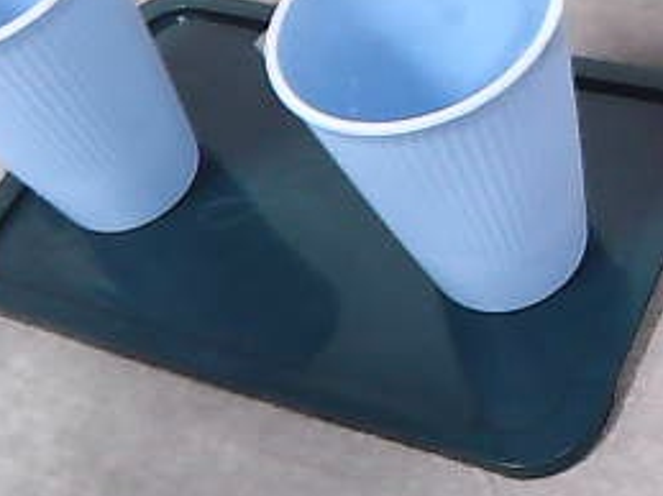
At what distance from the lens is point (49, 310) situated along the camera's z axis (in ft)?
1.449

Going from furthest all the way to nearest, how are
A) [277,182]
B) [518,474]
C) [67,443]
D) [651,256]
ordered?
[277,182], [67,443], [651,256], [518,474]

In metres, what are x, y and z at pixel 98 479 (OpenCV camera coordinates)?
(-0.076, 0.077, 0.399)

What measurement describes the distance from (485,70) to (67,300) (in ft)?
0.588

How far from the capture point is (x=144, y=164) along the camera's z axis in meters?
0.432

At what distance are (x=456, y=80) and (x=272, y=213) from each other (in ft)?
0.315

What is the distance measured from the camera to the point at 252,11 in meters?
0.503

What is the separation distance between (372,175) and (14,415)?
180mm

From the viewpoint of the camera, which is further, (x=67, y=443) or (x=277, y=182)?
(x=277, y=182)

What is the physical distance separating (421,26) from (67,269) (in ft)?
0.565

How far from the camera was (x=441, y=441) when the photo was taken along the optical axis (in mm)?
356

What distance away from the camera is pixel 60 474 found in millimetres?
406

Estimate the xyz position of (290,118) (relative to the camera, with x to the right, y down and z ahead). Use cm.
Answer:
(-1.5, -5.0, 46.2)

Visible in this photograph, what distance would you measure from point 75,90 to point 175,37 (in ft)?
0.412

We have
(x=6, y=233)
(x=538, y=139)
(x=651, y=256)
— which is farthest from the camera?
(x=6, y=233)

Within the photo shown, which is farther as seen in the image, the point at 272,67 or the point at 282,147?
the point at 282,147

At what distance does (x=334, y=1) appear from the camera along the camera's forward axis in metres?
0.347

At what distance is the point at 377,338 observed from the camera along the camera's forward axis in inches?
15.30

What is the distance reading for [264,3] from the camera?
0.510m

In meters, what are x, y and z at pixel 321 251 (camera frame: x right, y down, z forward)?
(-0.004, 0.001, 0.419)

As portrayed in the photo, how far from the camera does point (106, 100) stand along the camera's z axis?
405 millimetres

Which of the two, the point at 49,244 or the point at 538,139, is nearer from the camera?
the point at 538,139

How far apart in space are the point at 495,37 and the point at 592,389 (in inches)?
4.46
